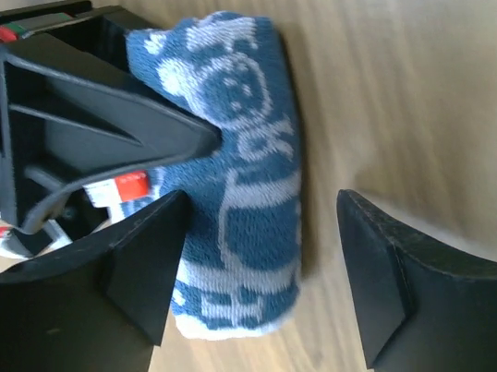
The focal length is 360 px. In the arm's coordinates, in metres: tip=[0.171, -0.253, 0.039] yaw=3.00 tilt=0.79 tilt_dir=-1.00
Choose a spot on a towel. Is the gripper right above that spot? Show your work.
Towel: pixel (219, 65)
Going straight down, the gripper lands at: (261, 194)
Offset right in the image ~ -0.009 m
Offset up in the image ~ 0.053 m
Image right, in the arm's axes = (cos(yaw), sin(yaw)) = (cos(3.00), sin(3.00)) = (-0.990, 0.141)
Image up, in the arm's axes = (-sin(yaw), cos(yaw)) = (-0.141, -0.990)
Move = offset right * image right + offset up * image up = -0.009 * (-0.990, 0.141) + 0.053 * (-0.141, -0.990) = (0.001, -0.054) m
Target = tip + move = (0.171, -0.253) + (0.001, -0.054) = (0.172, -0.307) m
Distance to move = sqrt(0.001**2 + (-0.054)**2) = 0.054 m
Lined up (within 0.02 m)? 0.054 >= 0.02, so no
